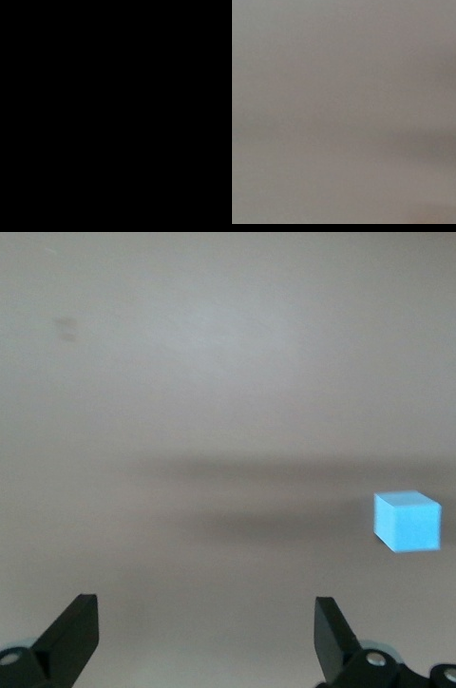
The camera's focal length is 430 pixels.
The estimated depth of the spot at 265,91 from the camera is 45.5 centimeters.
Measured from the camera, the spot at 234,204 is 50.7 centimeters away.
From where the picture was taken, the spot at 443,205 is about 46.7 centimeters away.
The spot at 344,116 sits 45.0 centimeters from the camera.
Relative to the camera, the spot at 384,31 sits at a depth of 41.4 centimeters.
Relative to the camera, the spot at 332,151 sits at a depth of 46.5 centimeters.
